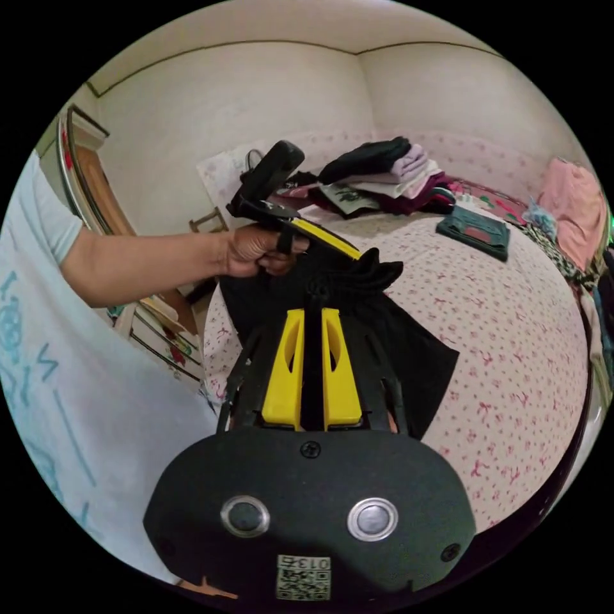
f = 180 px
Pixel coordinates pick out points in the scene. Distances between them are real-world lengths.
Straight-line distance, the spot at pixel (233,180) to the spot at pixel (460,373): 2.1 m.
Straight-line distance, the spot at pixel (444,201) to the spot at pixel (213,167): 1.9 m.
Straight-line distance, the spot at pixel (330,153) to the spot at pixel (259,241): 2.2 m.
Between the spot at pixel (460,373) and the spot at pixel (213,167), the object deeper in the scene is the spot at pixel (213,167).
